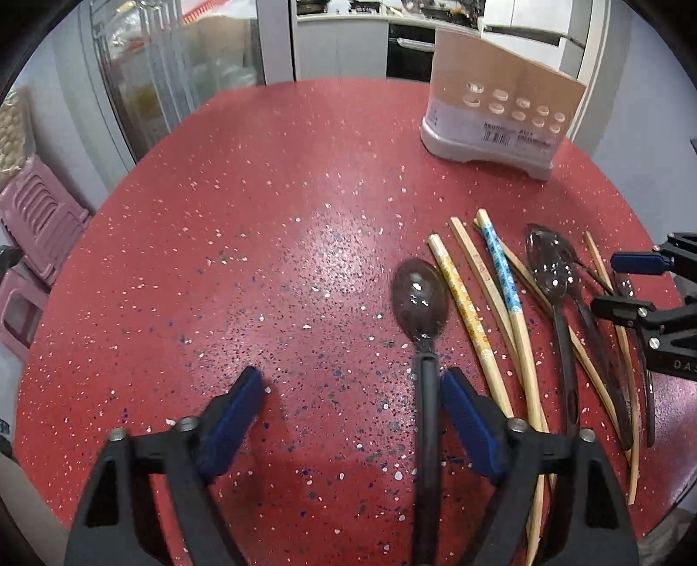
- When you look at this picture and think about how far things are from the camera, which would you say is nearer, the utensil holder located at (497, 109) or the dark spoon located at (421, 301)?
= dark spoon
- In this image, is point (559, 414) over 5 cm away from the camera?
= Yes.
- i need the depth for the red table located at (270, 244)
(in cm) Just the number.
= 16.7
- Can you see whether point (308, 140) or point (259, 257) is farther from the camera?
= point (308, 140)
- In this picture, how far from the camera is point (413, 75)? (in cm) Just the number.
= 136.1
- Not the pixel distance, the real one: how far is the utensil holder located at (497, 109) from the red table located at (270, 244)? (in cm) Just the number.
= 22.9
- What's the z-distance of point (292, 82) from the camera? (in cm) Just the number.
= 43.3
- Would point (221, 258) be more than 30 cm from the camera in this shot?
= No.
